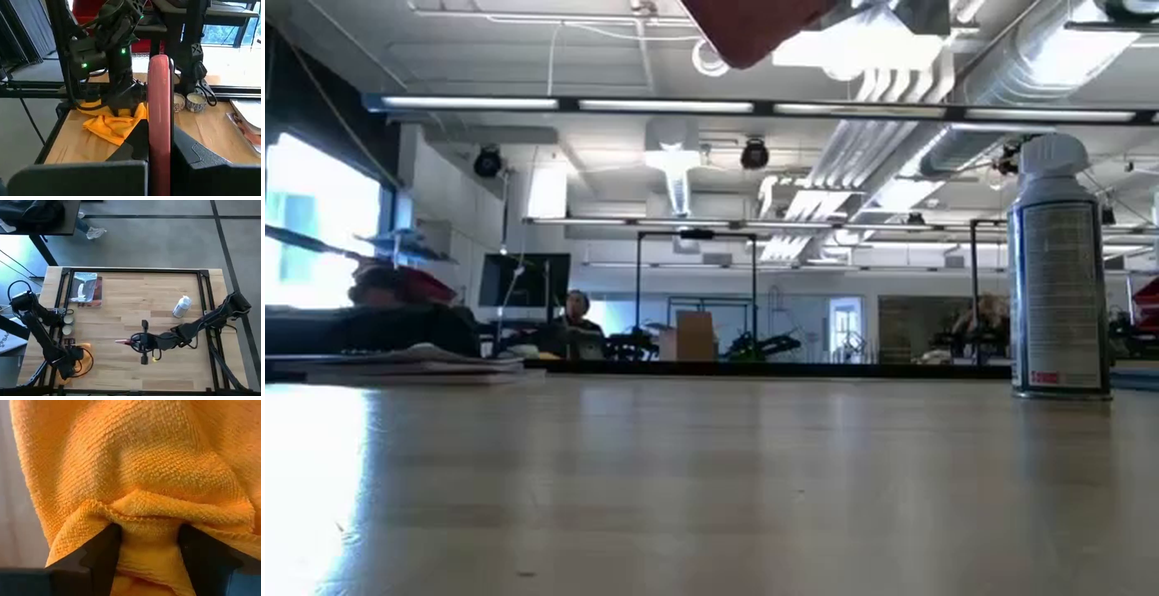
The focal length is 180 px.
By my estimate, the red phone at 159,103 is 74 millimetres from the camera.
By my estimate, the point at 254,102 is 554 millimetres from the camera.
By my estimate, the point at 51,48 is 2735 millimetres from the camera.
By my estimate, the point at 28,25 is 2293 millimetres from the camera.
By my estimate, the point at 3,46 is 2315 millimetres from the camera.
